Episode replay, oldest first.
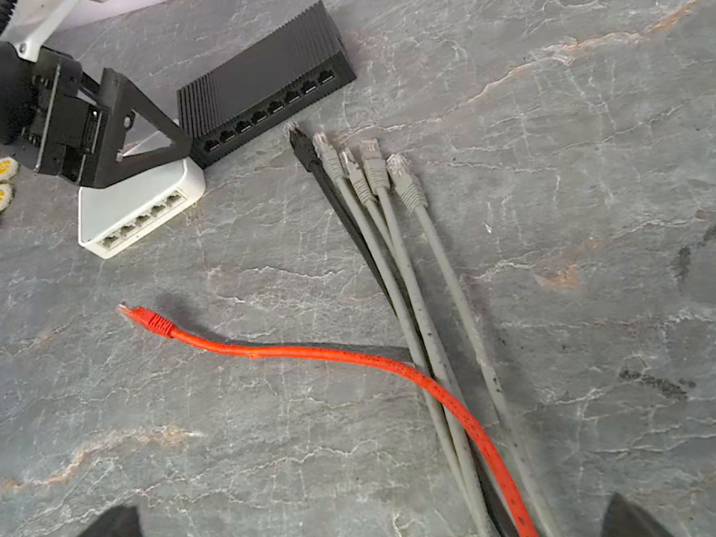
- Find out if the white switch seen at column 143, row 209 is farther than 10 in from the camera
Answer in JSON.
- {"answer": true}
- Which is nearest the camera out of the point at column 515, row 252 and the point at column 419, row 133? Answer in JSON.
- {"answer": "point at column 515, row 252"}
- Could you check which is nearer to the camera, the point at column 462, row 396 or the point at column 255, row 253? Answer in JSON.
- {"answer": "point at column 462, row 396"}
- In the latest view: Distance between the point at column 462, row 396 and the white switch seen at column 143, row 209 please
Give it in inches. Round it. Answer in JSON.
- {"answer_in": 11}
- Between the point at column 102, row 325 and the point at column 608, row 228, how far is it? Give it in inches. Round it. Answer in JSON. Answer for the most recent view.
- {"answer_in": 14}
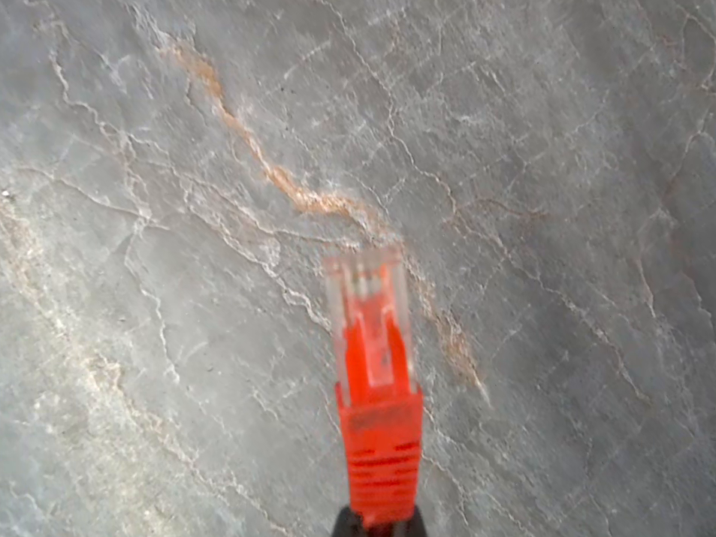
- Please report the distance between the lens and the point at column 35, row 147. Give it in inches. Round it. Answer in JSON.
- {"answer_in": 7}
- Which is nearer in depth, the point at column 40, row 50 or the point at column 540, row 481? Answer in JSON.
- {"answer": "point at column 40, row 50"}
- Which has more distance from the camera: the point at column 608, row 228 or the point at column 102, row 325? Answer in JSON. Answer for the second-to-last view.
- {"answer": "point at column 102, row 325"}
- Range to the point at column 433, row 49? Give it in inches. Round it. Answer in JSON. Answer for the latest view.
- {"answer_in": 8}
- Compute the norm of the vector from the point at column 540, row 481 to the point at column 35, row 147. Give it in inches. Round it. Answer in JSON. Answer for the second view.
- {"answer_in": 9}
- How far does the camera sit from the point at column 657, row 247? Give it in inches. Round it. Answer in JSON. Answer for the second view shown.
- {"answer_in": 8}
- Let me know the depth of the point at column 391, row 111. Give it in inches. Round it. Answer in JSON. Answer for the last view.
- {"answer_in": 8}
